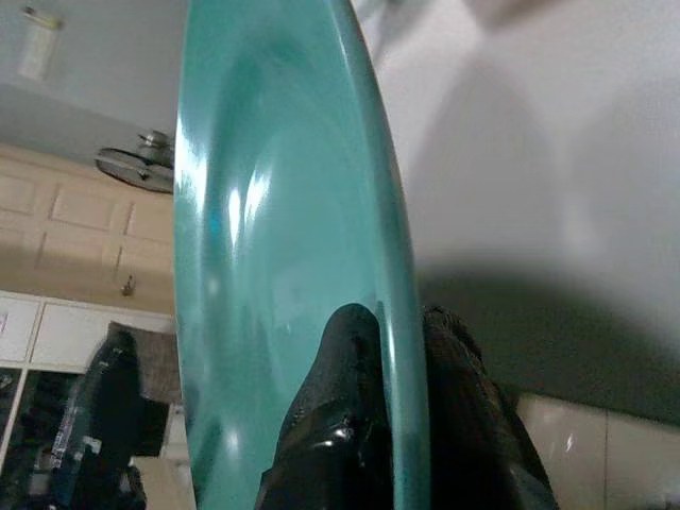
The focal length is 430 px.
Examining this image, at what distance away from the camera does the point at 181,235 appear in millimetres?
212

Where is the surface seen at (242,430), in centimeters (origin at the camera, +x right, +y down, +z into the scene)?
(-4.2, 7.8, 18.5)

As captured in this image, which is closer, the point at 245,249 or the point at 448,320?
the point at 448,320

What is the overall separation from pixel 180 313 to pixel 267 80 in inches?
5.07

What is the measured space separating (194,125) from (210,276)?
71 millimetres

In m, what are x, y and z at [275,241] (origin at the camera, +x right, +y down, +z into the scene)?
(-0.025, -0.003, 0.161)

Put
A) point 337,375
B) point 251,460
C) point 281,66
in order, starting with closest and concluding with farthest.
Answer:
point 337,375 → point 281,66 → point 251,460

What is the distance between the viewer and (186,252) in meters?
0.212

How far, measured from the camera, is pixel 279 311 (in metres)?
0.163

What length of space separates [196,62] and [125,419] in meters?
0.169

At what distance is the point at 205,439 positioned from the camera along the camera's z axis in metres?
0.196

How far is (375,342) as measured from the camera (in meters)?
0.075

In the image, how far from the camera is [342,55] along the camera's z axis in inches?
2.63

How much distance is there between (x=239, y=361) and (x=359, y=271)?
107 mm

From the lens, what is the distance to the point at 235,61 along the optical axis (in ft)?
0.494

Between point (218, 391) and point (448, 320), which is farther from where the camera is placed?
point (218, 391)

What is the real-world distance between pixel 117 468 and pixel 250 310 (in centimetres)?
10.1

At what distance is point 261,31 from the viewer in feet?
0.407

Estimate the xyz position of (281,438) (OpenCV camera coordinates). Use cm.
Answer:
(-1.0, 3.0, 6.8)

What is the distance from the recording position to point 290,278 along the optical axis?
0.499ft

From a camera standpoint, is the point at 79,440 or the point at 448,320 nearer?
the point at 448,320

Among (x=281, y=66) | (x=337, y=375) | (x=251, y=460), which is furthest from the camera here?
(x=251, y=460)

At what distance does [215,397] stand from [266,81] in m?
0.142
